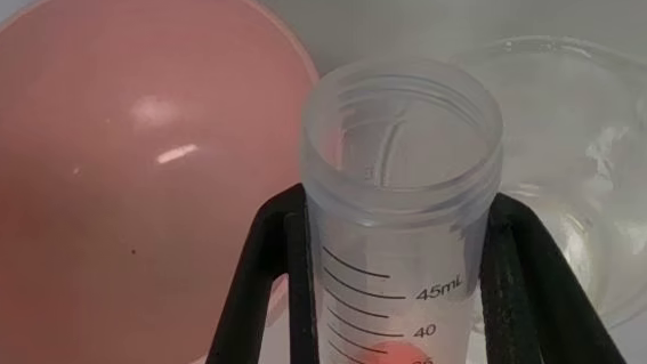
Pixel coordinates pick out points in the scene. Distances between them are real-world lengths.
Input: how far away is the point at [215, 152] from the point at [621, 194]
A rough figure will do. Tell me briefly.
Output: 166 millimetres
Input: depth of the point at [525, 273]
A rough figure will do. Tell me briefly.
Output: Depth: 107 millimetres.
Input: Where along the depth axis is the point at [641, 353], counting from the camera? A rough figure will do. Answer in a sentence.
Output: Its depth is about 267 millimetres.
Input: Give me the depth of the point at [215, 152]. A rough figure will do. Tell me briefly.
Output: 316 millimetres from the camera.
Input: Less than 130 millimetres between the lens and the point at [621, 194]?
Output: no
